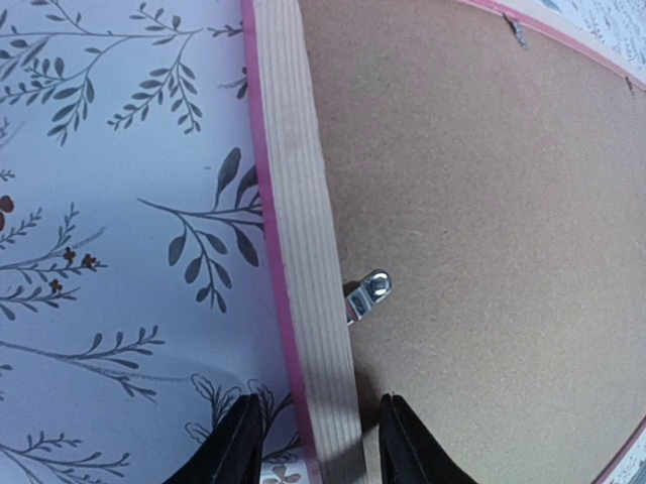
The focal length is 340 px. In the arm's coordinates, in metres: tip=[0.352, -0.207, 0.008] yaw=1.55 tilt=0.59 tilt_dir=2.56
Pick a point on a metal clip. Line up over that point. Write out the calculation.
Metal clip: pixel (373, 289)
Going straight down, the gripper lands at: (321, 410)
Error right in the picture ~ 0.019 m
Error up in the picture ~ 0.035 m
Picture right, in the arm's axes = (cos(yaw), sin(yaw)) = (cos(1.55), sin(1.55)) = (0.021, 1.000)
Picture up, in the arm's axes = (-sin(yaw), cos(yaw)) = (-1.000, 0.021)
Move = error right * picture right + error up * picture up = 0.019 * (0.021, 1.000) + 0.035 * (-1.000, 0.021) = (-0.035, 0.020) m
Goal = tip + move = (0.352, -0.207) + (-0.035, 0.020) = (0.317, -0.187) m
Distance to move = sqrt((-0.035)**2 + 0.020**2) = 0.040 m
Lined up before the move (within 0.02 m)? 0.040 >= 0.02, so no
